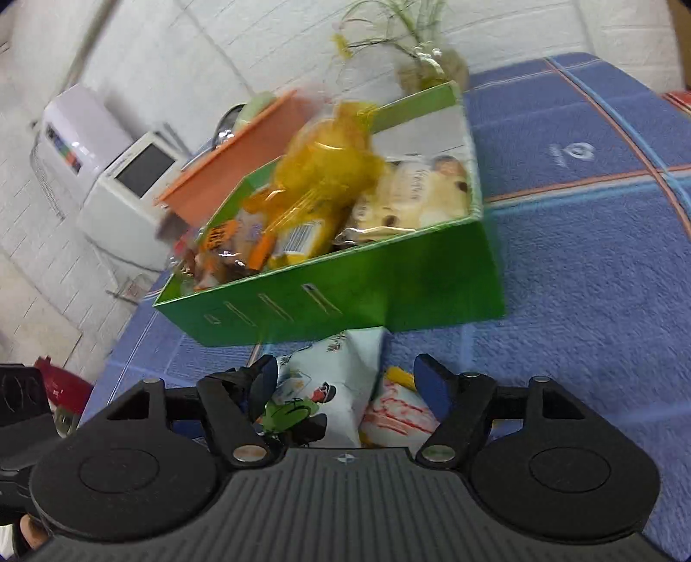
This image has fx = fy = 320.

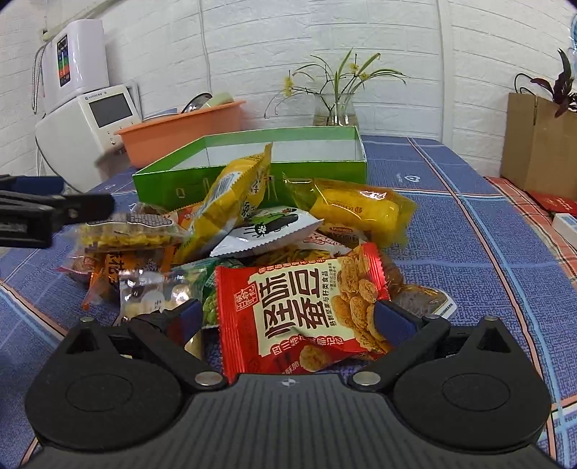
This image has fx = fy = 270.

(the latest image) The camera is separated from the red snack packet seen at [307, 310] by 141 mm.
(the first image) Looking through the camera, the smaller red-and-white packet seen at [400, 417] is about 147 mm away.
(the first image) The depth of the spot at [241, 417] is 70 mm.
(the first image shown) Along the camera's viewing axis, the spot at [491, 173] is 240 mm out.
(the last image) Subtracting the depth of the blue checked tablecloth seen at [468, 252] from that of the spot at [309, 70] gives 393 mm.
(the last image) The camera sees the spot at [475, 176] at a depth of 383 mm.
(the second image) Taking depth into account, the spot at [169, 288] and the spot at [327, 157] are 358 mm apart.
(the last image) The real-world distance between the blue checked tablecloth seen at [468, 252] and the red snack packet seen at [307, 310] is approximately 180 mm.
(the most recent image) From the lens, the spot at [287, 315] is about 137 mm away.
